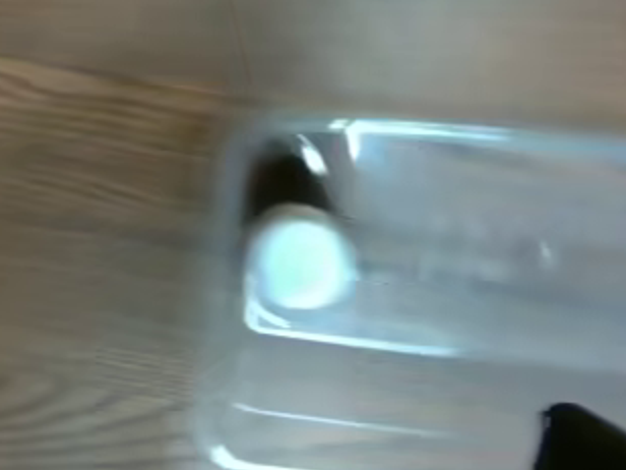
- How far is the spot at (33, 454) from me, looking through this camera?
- 0.346 m
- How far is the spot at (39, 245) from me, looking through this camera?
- 0.313 m
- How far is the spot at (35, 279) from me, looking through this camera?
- 0.318 m
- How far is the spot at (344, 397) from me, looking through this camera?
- 0.348 m
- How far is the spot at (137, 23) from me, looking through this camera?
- 0.287 m
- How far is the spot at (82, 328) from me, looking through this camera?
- 0.327 m
